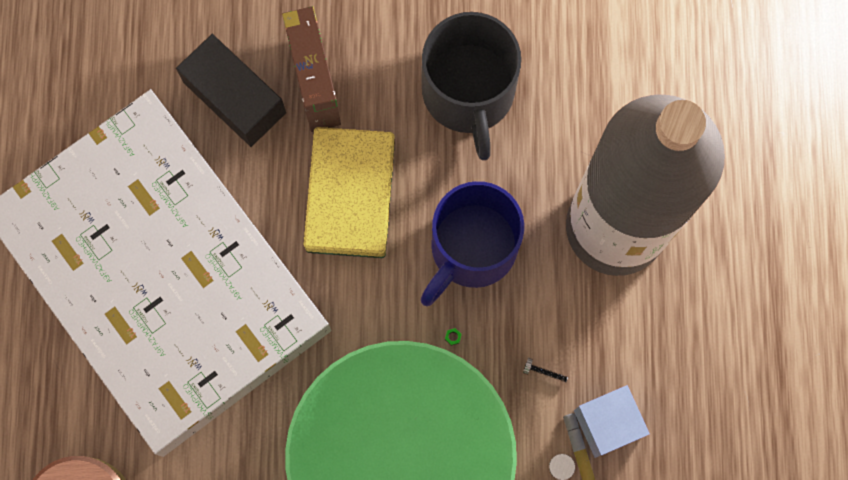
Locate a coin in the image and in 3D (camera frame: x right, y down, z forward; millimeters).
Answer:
(562, 467), at (115, 190, 1163)

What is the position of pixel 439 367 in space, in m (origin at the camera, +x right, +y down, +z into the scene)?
(0.013, 0.105, 1.145)

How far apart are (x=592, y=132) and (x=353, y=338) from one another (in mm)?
277

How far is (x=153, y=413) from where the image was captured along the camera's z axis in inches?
44.61

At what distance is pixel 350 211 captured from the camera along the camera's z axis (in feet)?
3.89

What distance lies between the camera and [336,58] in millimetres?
1238

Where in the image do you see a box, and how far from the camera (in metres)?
(156, 273), 1.157 metres

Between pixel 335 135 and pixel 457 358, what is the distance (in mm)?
226

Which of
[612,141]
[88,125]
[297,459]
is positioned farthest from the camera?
[88,125]

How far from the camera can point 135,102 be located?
118.8 cm

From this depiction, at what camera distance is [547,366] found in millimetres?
1182

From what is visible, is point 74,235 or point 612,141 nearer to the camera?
point 612,141

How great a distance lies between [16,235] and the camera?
1163mm

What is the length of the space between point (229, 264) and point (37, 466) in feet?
0.77

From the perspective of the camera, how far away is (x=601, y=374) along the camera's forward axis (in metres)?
1.18

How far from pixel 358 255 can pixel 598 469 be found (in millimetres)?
271

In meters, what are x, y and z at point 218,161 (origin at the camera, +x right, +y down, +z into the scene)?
(-0.180, -0.069, 1.218)

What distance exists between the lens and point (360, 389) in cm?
115.8

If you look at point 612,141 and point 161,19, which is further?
point 161,19
